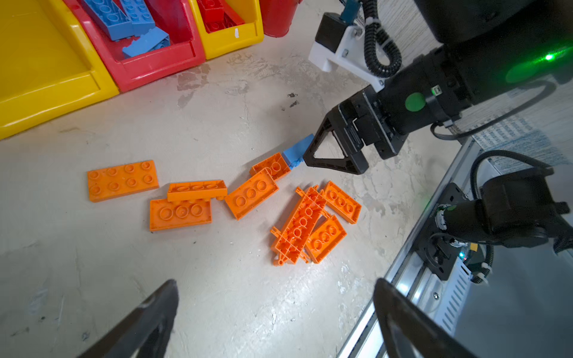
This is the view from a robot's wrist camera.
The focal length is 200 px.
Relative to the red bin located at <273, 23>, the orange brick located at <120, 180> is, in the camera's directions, 16.8 cm to the left, 27.8 cm down and 16.4 cm back.
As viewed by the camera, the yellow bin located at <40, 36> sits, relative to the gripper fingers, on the left.
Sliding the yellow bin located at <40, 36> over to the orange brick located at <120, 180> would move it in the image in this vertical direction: down.
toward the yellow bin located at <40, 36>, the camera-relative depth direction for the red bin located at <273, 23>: closer
